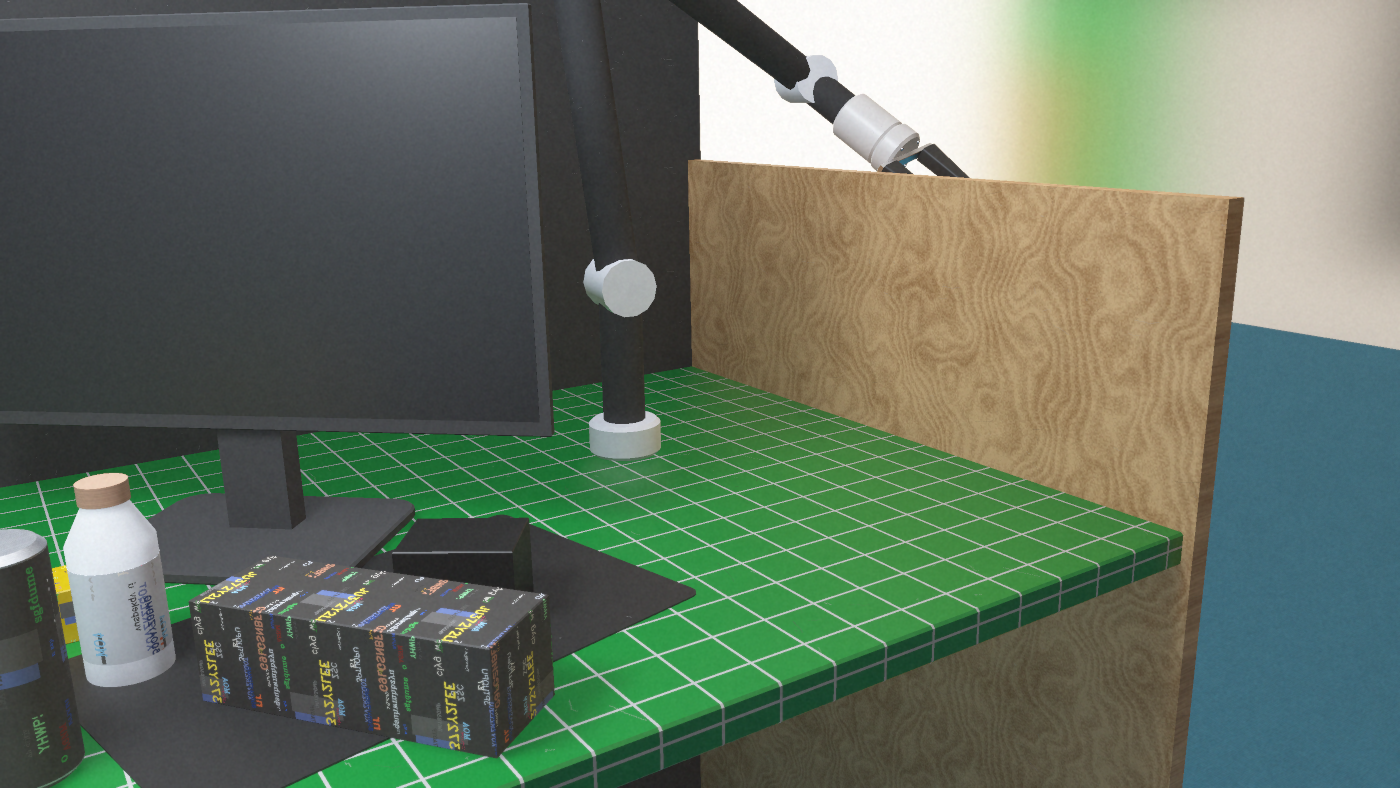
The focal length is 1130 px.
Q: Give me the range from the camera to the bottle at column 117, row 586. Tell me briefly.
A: Estimated at 690 mm.
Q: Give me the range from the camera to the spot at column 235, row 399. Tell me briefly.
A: Estimated at 894 mm.
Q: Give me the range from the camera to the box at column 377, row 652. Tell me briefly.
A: Estimated at 629 mm.
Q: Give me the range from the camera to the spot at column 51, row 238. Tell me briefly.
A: Estimated at 880 mm.
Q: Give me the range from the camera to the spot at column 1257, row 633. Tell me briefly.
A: Estimated at 2195 mm.
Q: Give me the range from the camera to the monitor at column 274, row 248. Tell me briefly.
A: Estimated at 857 mm.
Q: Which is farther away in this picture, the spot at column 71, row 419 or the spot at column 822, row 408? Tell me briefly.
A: It's the spot at column 822, row 408.
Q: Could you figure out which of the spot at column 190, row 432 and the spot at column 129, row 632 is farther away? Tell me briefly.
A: Looks like the spot at column 190, row 432.
